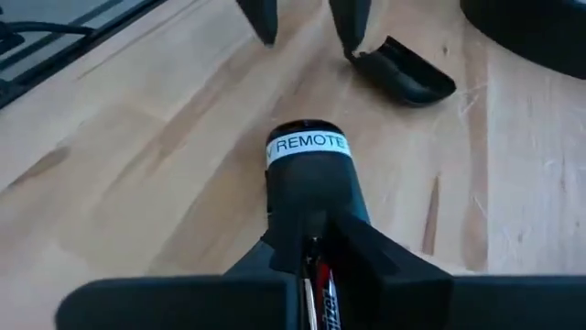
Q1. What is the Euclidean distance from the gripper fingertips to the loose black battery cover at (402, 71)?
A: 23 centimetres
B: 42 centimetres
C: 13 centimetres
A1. C: 13 centimetres

